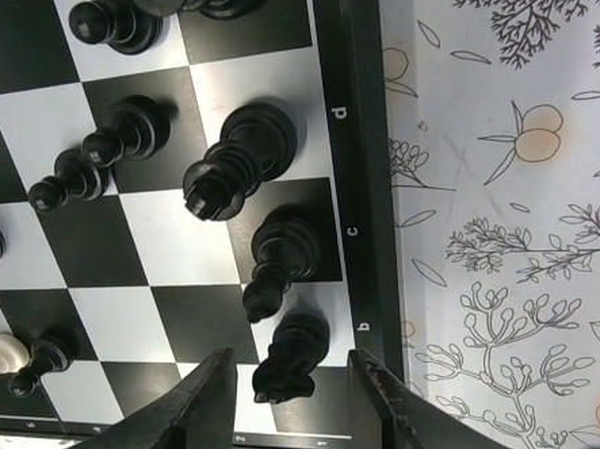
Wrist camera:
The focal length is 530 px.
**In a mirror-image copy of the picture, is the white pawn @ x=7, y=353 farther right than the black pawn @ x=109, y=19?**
Yes.

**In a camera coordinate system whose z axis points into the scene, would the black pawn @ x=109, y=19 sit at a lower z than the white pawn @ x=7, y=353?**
Yes.

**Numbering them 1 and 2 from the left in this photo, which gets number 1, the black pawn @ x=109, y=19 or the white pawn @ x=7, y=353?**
The white pawn.

